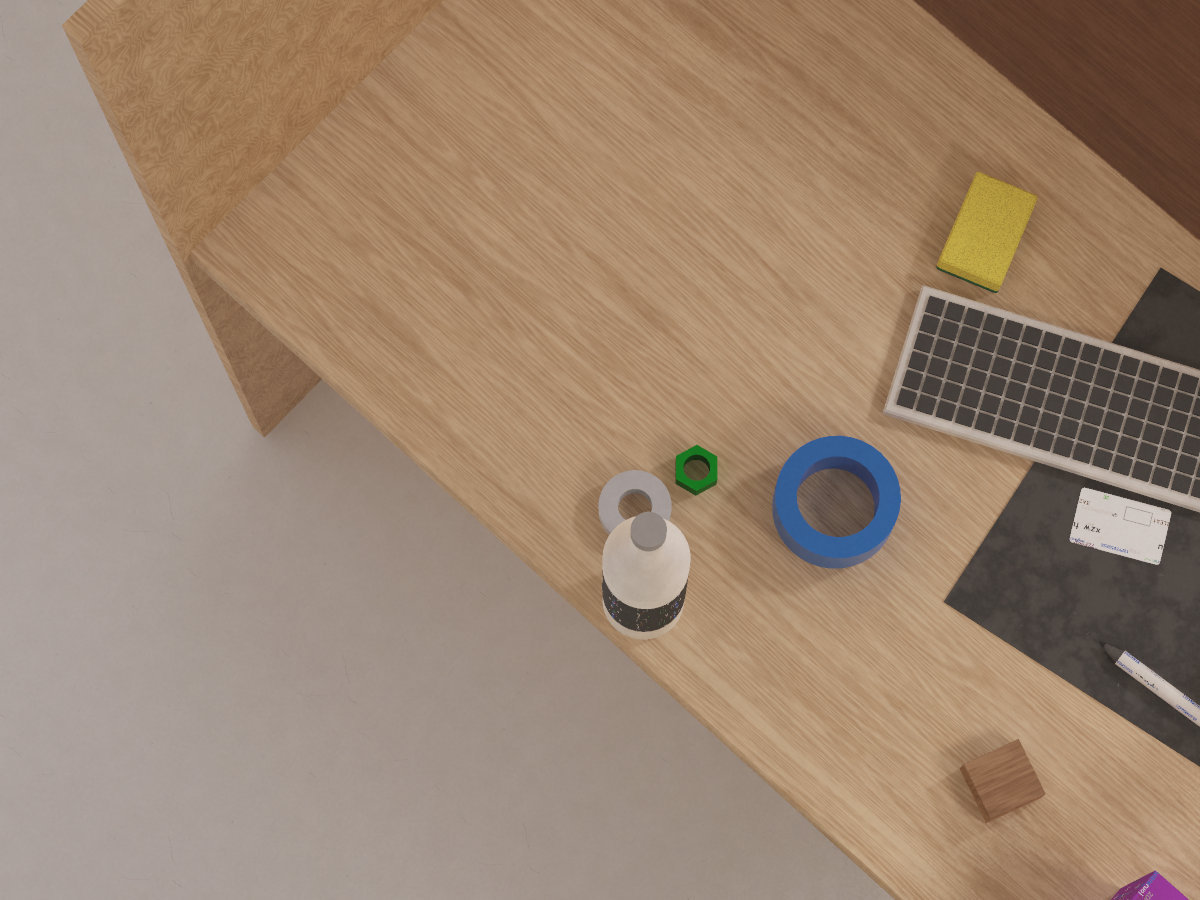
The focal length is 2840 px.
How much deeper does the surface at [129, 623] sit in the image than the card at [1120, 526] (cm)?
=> 68 cm
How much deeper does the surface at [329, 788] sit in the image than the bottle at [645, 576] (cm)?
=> 86 cm
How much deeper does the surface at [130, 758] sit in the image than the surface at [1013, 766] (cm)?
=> 72 cm
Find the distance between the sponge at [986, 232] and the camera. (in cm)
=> 269 cm
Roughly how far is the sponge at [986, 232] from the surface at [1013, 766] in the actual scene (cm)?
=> 51 cm
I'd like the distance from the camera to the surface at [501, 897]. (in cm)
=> 325 cm
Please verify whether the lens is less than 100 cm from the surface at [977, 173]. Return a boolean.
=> False
